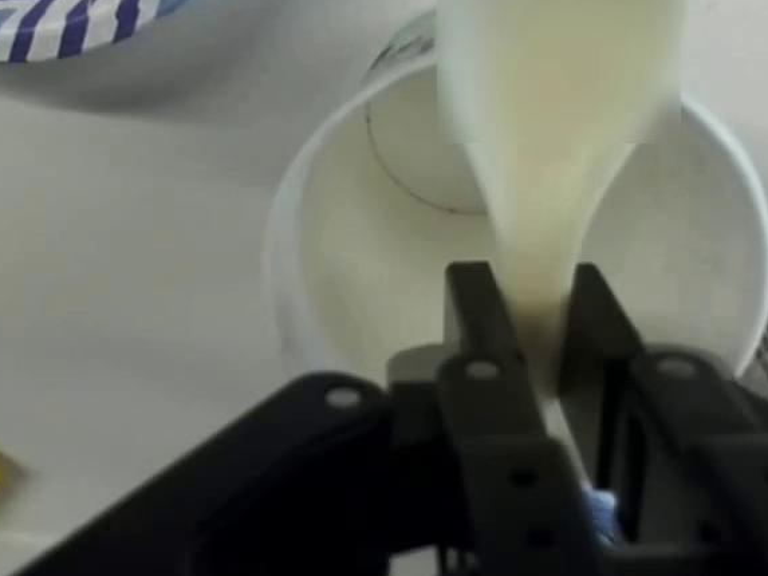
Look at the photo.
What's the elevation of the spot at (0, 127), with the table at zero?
Approx. 0 millimeters.
